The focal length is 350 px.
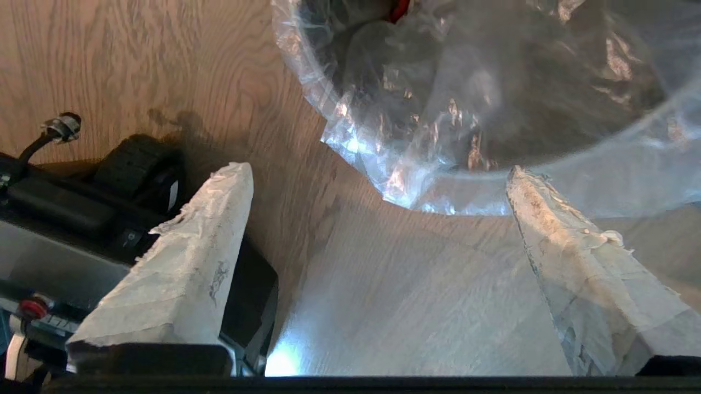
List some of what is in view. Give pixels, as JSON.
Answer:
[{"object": "trash bag", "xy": [471, 110]}]

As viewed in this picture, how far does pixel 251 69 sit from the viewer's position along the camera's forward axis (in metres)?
0.47

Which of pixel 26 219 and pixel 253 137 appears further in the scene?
pixel 253 137

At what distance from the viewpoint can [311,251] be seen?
1.999 ft

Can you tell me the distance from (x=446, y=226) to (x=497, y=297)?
174 millimetres

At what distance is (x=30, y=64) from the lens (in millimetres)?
505

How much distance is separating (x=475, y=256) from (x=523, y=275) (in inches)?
3.55

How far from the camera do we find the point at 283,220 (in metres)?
0.58

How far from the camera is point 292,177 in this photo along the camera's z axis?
1.784 feet

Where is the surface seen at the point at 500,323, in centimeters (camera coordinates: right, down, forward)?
(26.9, 22.8, 63.8)

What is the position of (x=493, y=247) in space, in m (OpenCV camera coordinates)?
(0.226, 0.080, 0.565)

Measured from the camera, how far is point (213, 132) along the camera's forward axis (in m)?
0.52

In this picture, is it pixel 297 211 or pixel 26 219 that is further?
pixel 297 211

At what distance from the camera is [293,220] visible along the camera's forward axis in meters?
0.58

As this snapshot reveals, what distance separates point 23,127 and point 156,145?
25.4cm

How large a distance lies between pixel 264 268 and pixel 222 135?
9.42 inches

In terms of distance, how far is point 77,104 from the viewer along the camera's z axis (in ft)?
1.73
